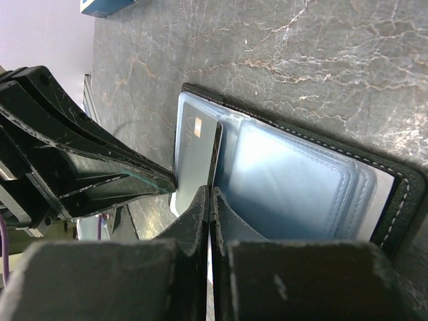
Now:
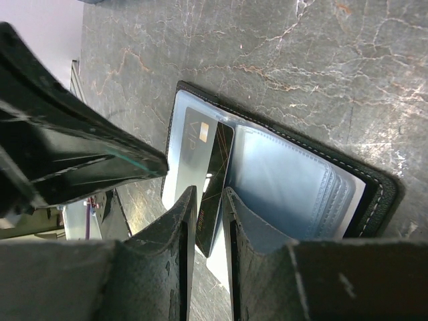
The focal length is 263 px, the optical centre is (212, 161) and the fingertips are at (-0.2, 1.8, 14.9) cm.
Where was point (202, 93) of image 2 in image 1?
[207, 93]
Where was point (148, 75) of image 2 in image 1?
[154, 81]
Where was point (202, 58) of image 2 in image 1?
[207, 58]
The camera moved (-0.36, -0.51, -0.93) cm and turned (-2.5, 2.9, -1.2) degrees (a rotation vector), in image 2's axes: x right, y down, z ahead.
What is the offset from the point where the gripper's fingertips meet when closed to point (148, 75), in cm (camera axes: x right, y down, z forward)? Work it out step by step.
In image 1: (154, 81)
Lens distortion: small
Corrected for the turn = (154, 81) rotated by (2.5, -2.9, 1.2) degrees = (141, 66)
Disparity in y = 66 - 75 = -9 px, too small to triangulate
Estimated depth: about 25.2 cm
Right of the camera = (x - centre x) * depth / focal length = (148 - 212) * 25.2 / 263 = -6.1 cm
Down from the camera = (y - centre y) * depth / focal length = (75 - 161) * 25.2 / 263 = -8.2 cm
From the fingertips = (right, down, depth) - fingertips = (-6.1, -8.2, 25.2) - (-0.2, 1.8, 14.9) = (-5.9, -10.0, 10.3) cm
Between the fingers? no
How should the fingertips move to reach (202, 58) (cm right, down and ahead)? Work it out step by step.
In image 1: (207, 58)
Lens distortion: small
Corrected for the turn = (207, 58) rotated by (2.5, -2.9, 1.2) degrees = (196, 44)
Disparity in y = 44 - 58 = -14 px
Pixels from centre = 44 - 161 = -117 px
Depth = (focal length * move down - pixels from centre * move ahead) / disparity = (263 * (-0.51) - (-117) * (-0.93)) / (-14) = (-134.13 - 108.81) / (-14) = -242.94 / (-14) = 17.4 cm
Right of the camera = (x - centre x) * depth / focal length = (202 - 212) * 17.4 / 263 = -0.7 cm
Down from the camera = (y - centre y) * depth / focal length = (58 - 161) * 17.4 / 263 = -6.8 cm
From the fingertips = (right, down, depth) - fingertips = (-0.7, -6.8, 17.4) - (-0.2, 1.8, 14.9) = (-0.5, -8.6, 2.5) cm
Between the fingers? no
